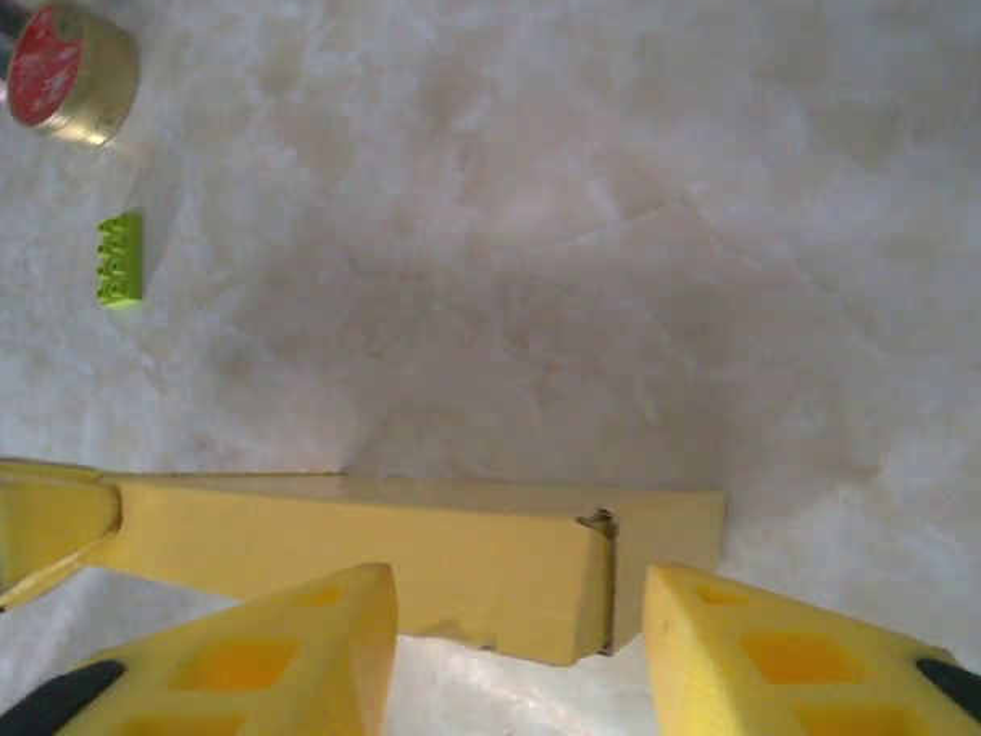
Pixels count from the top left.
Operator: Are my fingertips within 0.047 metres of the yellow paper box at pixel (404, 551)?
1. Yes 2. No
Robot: 2
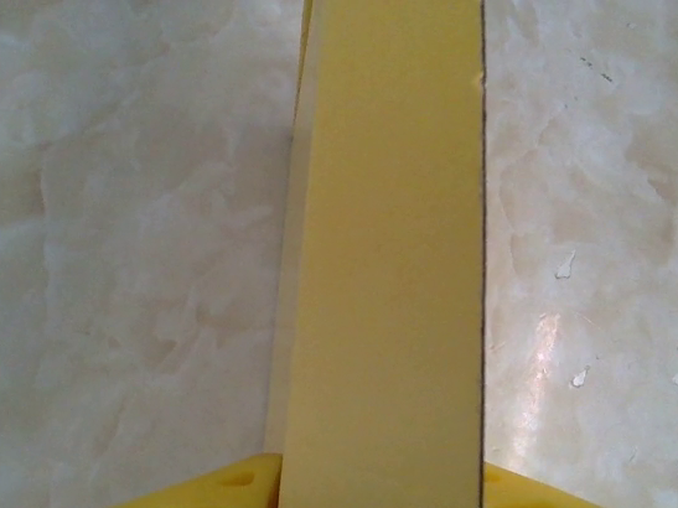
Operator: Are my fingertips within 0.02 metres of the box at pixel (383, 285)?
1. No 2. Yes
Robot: 1
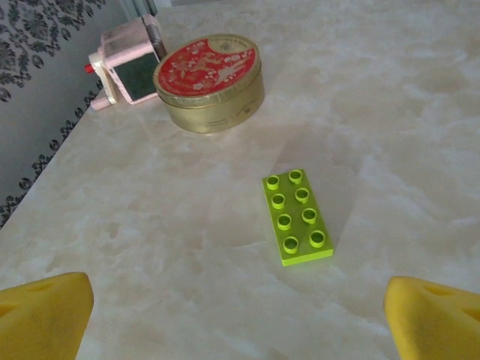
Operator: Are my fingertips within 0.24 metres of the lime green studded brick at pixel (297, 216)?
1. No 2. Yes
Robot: 2
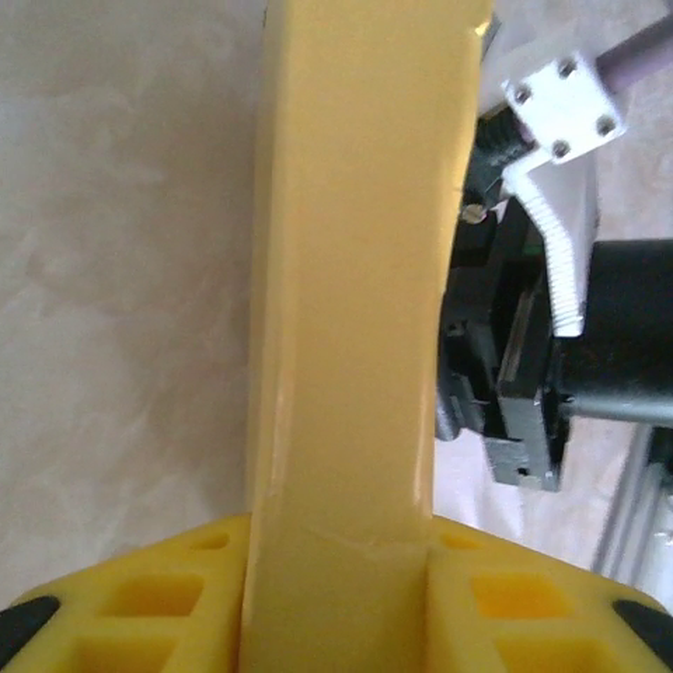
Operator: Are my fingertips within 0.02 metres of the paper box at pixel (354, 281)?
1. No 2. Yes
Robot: 1
